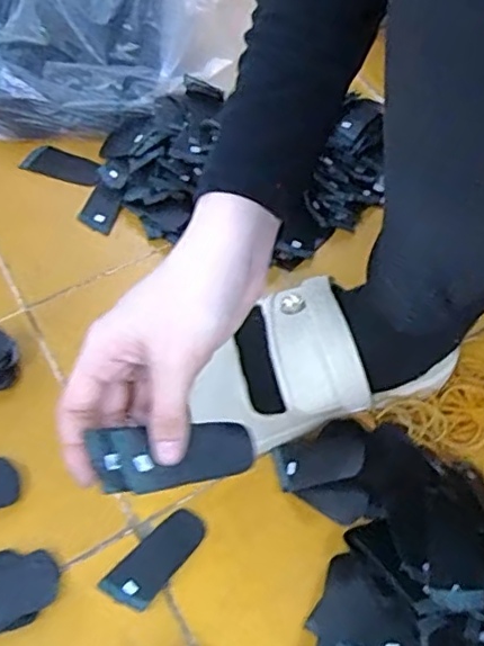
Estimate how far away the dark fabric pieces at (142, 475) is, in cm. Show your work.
Edge pixels: (90, 461), (255, 453)
True size ≈ 8.7 cm
Size in pixels = √((255 − 90)² + (461 − 453)²) = 165 px
Focal length ≈ 640 px
Distance from the camera = focal length × true size ÷ size in pixels = 640 × 8.7 ÷ 165 = 33.7 cm
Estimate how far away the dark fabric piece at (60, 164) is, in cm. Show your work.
Edge pixels: (25, 157), (99, 179)
True size ≈ 7.2 cm
Size in pixels = √((99 − 25)² + (179 − 157)²) = 77 px
Distance from the camera = focal length × true size ÷ size in pixels = 640 × 7.2 ÷ 77 = 59.8 cm
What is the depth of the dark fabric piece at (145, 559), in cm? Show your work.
Edge pixels: (196, 515), (115, 601)
True size ≈ 7.9 cm
Size in pixels = √((196 − 115)² + (601 − 515)²) = 118 px
Distance from the camera = focal length × true size ÷ size in pixels = 640 × 7.9 ÷ 118 = 42.8 cm
